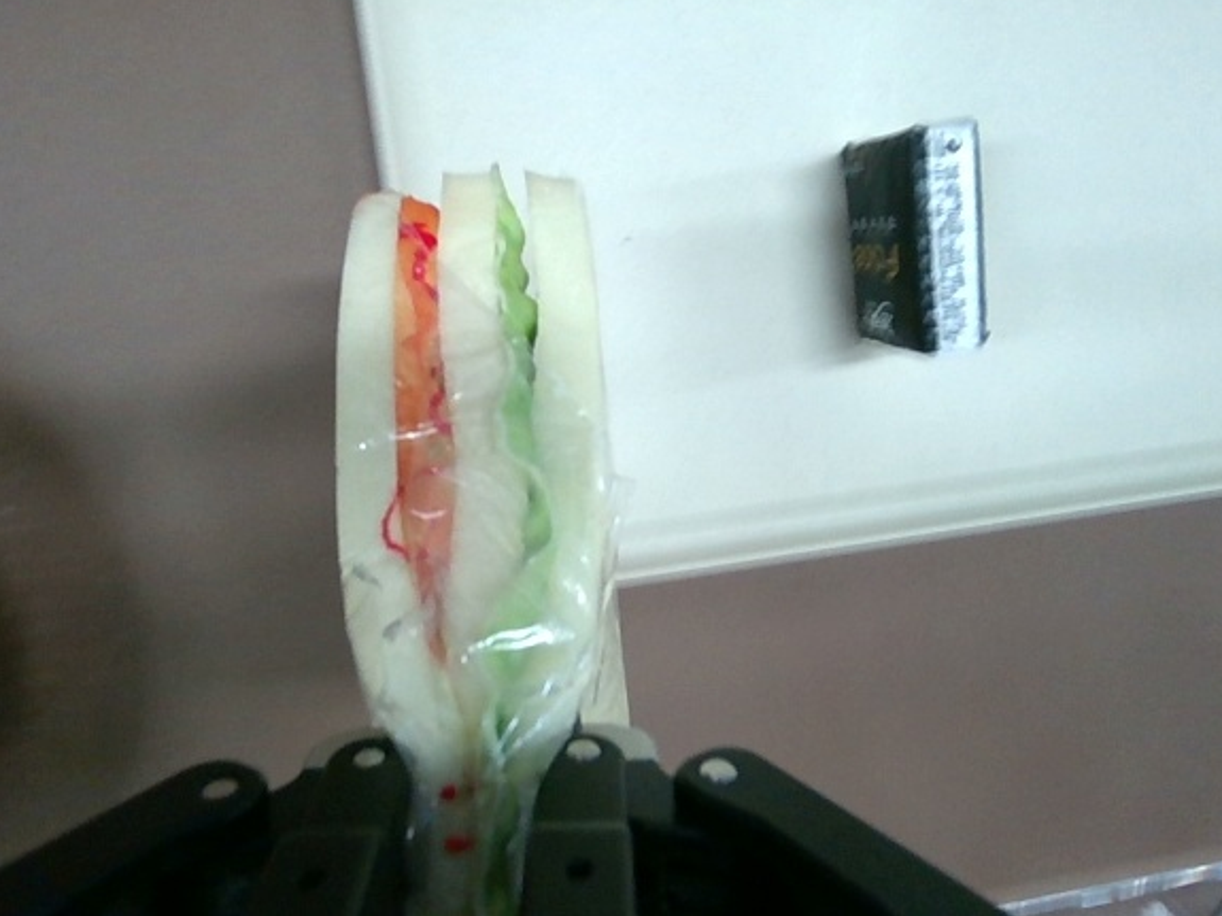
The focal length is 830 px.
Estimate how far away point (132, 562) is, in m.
0.31
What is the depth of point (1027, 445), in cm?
34.5
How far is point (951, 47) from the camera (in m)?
0.31
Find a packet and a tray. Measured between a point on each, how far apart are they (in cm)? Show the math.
Packet: at (914, 241), depth ≈ 27.0 cm
Tray: at (770, 432), depth ≈ 32.9 cm
Difference across the image ≈ 7.3 cm
Depth difference = 32.9 − 27.0 = 5.9 cm
Total distance = √(difference across the image² + depth difference²) = √(7.3² + 5.9²) = 9.4 cm
